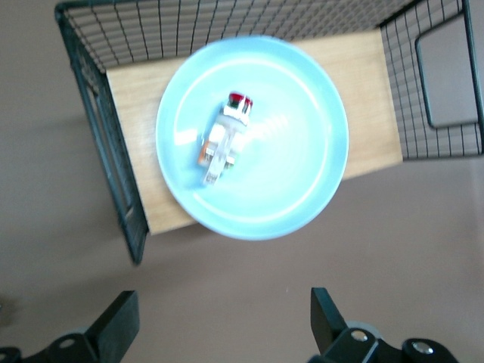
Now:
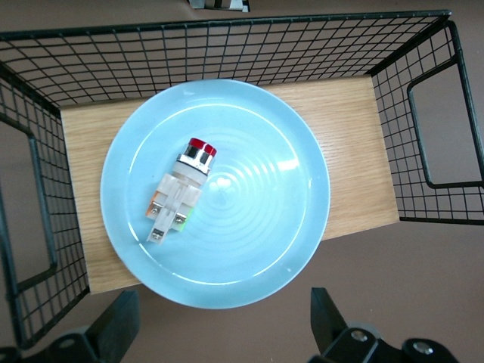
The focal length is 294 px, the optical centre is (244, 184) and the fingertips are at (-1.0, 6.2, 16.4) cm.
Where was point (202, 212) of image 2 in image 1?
[243, 158]
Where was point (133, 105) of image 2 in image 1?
[172, 64]
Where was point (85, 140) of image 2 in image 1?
[132, 98]
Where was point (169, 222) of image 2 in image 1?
[221, 168]
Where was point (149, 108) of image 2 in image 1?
[190, 66]
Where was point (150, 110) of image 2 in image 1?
[191, 68]
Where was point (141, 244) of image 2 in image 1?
[193, 189]
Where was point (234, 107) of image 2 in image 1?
[264, 62]
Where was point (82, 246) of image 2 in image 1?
[139, 194]
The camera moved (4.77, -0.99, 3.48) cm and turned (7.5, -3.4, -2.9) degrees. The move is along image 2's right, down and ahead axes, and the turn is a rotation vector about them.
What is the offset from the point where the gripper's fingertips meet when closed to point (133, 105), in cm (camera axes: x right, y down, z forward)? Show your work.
Match in image 1: (172, 64)
Lens distortion: small
With the camera's turn undone = (172, 64) rotated by (-7.5, 3.4, 2.9) degrees = (198, 105)
Parallax in x = 198 - 133 = 65 px
Pixels from centre = 198 - 244 = -46 px
Depth = (focal length · move right - pixels from centre · move ahead) / parallax = (294 · 4.77 - (-46) · 3.48) / 65 = (1402.38 - (-160.08)) / 65 = 1562.46 / 65 = 24.0 cm
Right of the camera = (x - centre x) · depth / focal length = (133 - 244) · 24.0 / 294 = -9.1 cm
Down from the camera = (y - centre y) · depth / focal length = (105 - 184) · 24.0 / 294 = -6.4 cm
Offset = (right, down, depth) - fingertips = (-9.1, -6.4, 24.0) - (-1.0, 6.2, 16.4) = (-8.1, -12.6, 7.6) cm
Is that point where the fingertips would close? no
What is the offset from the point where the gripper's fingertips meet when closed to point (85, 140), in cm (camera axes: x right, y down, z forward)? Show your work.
Match in image 1: (132, 98)
Lens distortion: small
With the camera's turn undone = (132, 98) rotated by (-7.5, 3.4, 2.9) degrees = (158, 135)
Parallax in x = 158 - 85 = 73 px
Pixels from centre = 158 - 244 = -86 px
Depth = (focal length · move right - pixels from centre · move ahead) / parallax = (294 · 4.77 - (-86) · 3.48) / 73 = (1402.38 - (-299.28)) / 73 = 1701.66 / 73 = 23.3 cm
Right of the camera ≈ -12.7 cm
Down from the camera ≈ -3.6 cm
Offset = (right, down, depth) - fingertips = (-12.7, -3.6, 23.3) - (-1.0, 6.2, 16.4) = (-11.7, -9.8, 6.9) cm
Is that point where the fingertips would close? no
